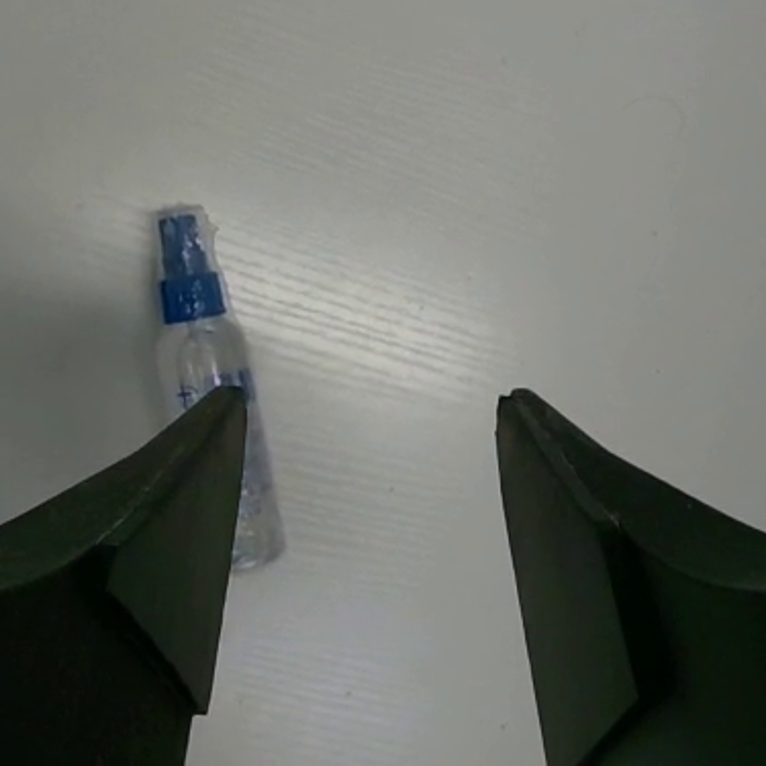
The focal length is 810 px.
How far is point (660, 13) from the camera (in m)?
0.364
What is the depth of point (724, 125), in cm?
37.3
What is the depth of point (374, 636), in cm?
32.2
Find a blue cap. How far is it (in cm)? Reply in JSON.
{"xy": [190, 280], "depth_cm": 28.3}
